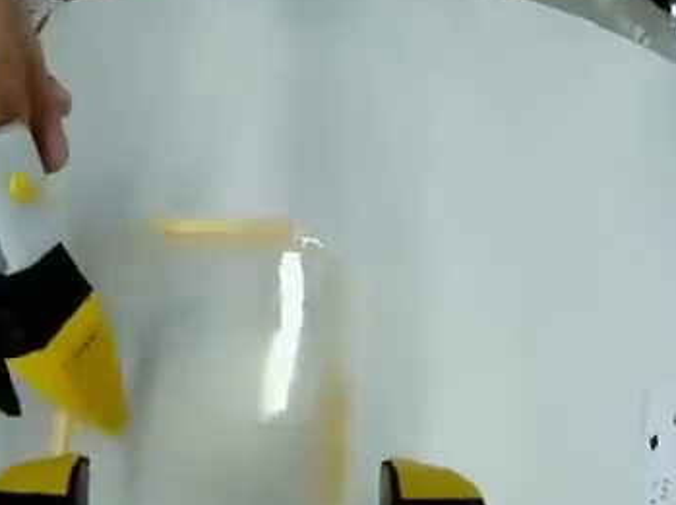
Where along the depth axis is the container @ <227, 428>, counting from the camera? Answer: 19.9 cm.
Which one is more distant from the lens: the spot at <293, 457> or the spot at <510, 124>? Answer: The spot at <510, 124>.
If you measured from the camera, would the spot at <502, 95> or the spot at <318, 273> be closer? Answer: The spot at <318, 273>.
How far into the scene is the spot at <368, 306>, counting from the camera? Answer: 23.6 cm.
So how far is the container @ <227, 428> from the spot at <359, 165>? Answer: 18.7 cm.
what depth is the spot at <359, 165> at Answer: 27.7 cm.
